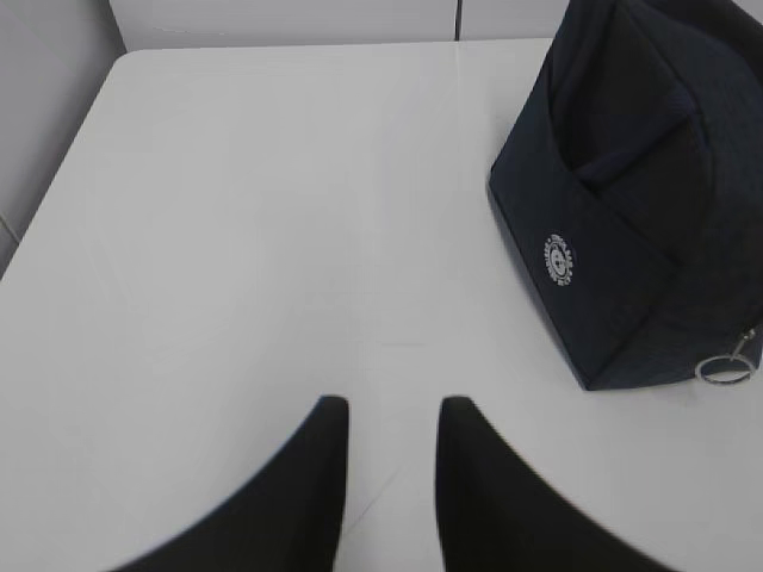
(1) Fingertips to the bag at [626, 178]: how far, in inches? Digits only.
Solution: 10
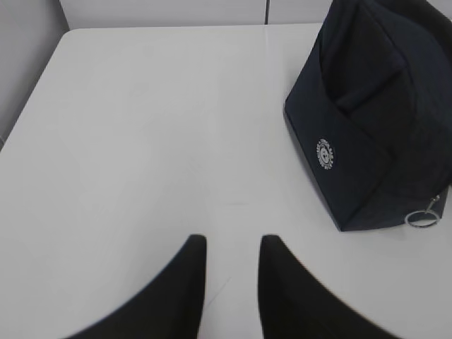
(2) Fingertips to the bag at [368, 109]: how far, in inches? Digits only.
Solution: 10
